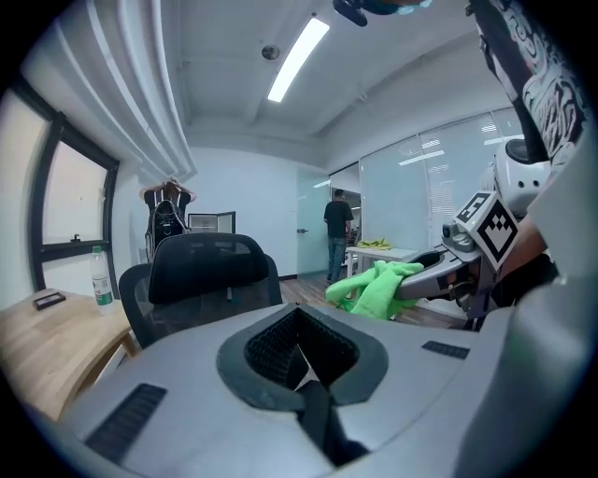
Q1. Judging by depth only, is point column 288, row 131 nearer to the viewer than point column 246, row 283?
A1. No.

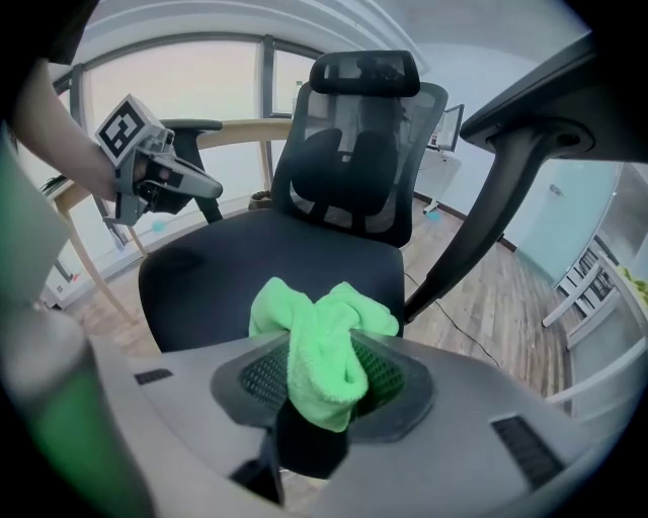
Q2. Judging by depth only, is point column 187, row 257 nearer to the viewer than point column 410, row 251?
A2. Yes.

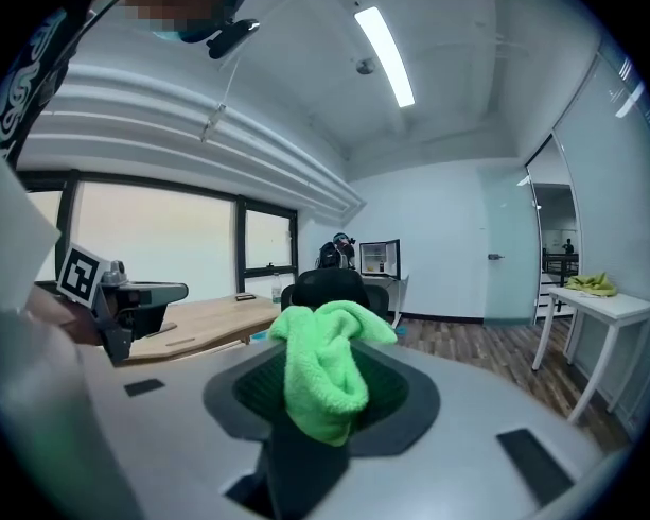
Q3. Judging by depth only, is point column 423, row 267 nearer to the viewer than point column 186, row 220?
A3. No.

